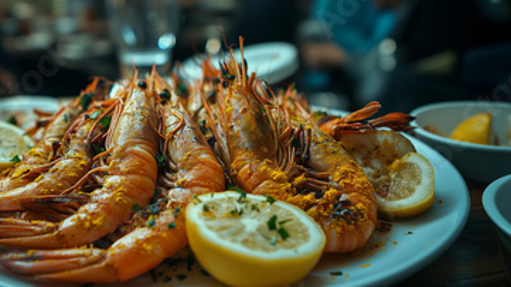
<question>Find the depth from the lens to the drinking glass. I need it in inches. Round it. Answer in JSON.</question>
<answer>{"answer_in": 28}</answer>
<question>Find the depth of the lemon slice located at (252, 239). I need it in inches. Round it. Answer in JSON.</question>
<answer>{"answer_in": 11}</answer>
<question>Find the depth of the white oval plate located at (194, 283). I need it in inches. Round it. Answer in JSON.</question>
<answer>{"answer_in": 12}</answer>
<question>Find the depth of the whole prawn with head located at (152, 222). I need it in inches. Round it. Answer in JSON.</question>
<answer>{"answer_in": 12}</answer>
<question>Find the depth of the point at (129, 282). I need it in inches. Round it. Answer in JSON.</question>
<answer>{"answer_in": 12}</answer>
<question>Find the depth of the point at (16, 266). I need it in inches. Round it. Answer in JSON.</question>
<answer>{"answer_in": 11}</answer>
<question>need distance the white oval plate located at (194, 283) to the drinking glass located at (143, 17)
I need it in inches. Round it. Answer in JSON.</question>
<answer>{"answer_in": 18}</answer>
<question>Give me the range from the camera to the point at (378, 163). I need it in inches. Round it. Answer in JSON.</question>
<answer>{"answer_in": 16}</answer>
